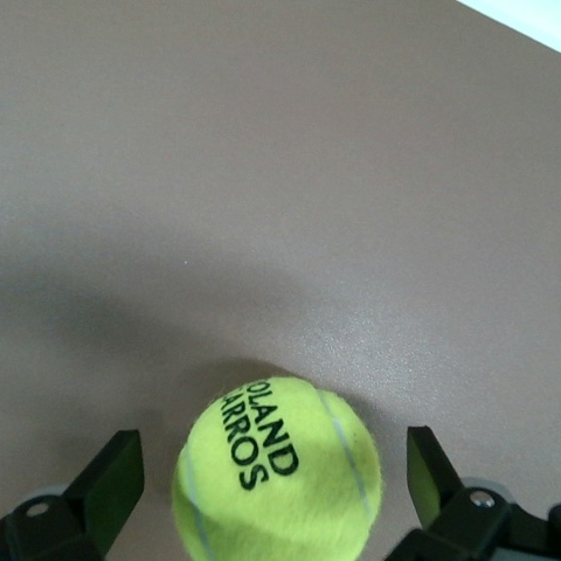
From the lens, the tennis ball is about 0.126 m away.
Laterally, the tennis ball lies away from the gripper tips by 0.003 m right.
